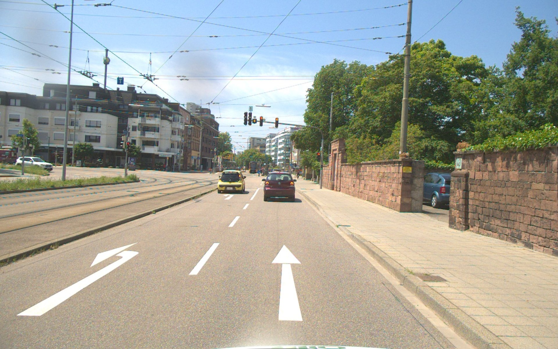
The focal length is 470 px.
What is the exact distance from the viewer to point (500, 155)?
10.9 m

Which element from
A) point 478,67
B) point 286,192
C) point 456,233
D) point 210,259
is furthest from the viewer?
point 478,67

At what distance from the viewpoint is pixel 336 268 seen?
739 cm

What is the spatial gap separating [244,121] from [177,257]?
112 ft

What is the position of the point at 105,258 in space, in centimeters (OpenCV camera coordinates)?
(-307, 142, 809)

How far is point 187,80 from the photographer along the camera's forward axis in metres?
23.4

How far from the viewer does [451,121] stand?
3991cm

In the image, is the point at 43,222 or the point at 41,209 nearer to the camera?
the point at 43,222

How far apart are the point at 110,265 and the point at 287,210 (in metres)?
10.9

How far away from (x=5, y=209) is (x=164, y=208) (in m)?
5.40

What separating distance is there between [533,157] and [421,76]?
30.7m

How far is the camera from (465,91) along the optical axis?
4384 cm

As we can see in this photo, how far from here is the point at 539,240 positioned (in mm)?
9204

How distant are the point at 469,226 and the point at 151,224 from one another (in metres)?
8.55

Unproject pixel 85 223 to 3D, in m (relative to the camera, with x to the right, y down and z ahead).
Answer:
(-5.10, 1.27, 12.06)

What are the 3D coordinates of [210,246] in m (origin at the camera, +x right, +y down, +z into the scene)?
(-1.46, 1.43, 9.39)

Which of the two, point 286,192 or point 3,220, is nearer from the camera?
point 3,220

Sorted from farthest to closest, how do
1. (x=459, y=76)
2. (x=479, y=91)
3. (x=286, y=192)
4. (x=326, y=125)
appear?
(x=326, y=125) → (x=459, y=76) → (x=479, y=91) → (x=286, y=192)

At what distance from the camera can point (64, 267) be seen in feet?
24.1

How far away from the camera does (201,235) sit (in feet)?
35.3

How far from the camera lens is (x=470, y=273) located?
6689 millimetres

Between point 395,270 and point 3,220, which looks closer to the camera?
point 395,270

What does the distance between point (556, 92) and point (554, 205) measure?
2676cm
